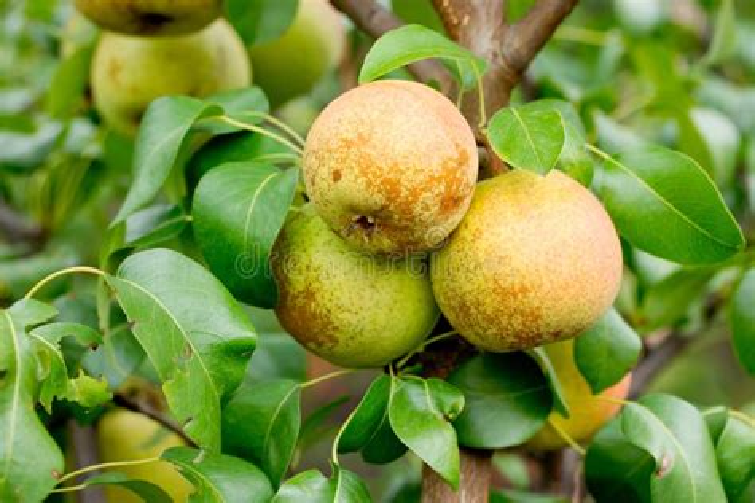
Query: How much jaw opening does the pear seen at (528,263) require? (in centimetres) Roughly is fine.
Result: 7 centimetres.
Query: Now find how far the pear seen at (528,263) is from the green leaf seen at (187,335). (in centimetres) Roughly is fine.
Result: 13 centimetres.
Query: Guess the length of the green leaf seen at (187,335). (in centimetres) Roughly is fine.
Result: 8 centimetres.
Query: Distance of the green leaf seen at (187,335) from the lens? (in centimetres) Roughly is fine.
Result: 68 centimetres.
